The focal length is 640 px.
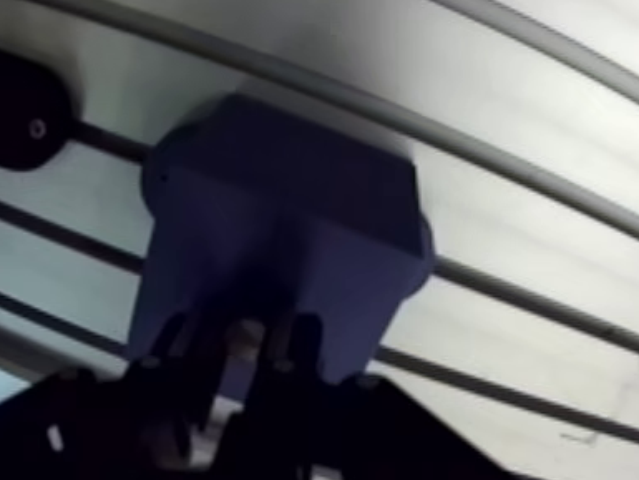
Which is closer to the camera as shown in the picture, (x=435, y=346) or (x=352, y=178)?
(x=352, y=178)

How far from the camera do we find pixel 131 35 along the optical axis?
0.224m

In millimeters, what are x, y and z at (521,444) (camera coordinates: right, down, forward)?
(101, 103, 297)

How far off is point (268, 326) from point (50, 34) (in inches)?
5.82

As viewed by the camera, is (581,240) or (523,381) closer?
(581,240)

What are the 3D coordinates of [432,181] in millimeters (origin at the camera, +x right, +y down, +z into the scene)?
(43, -22, 240)

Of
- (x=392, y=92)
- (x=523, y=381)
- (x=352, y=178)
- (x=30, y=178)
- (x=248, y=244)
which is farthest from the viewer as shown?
(x=523, y=381)

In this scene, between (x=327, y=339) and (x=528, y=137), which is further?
(x=528, y=137)

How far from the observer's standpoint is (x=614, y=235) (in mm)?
242

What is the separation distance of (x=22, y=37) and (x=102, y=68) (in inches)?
1.52

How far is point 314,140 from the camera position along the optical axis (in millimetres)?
216

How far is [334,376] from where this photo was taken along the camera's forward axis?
19.1 cm

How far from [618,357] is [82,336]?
257 mm

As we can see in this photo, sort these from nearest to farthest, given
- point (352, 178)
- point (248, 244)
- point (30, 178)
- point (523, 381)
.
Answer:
point (248, 244)
point (352, 178)
point (30, 178)
point (523, 381)

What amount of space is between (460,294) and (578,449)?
0.388ft

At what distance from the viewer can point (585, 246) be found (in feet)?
0.805

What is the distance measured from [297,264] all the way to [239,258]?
0.053 ft

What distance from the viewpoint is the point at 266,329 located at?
0.578ft

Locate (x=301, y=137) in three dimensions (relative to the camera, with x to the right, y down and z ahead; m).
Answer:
(-0.006, -0.035, 0.214)

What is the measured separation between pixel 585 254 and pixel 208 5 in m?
0.178

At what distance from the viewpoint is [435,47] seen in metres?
0.217

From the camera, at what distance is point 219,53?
231 mm

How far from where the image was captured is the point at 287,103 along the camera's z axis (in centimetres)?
23.2
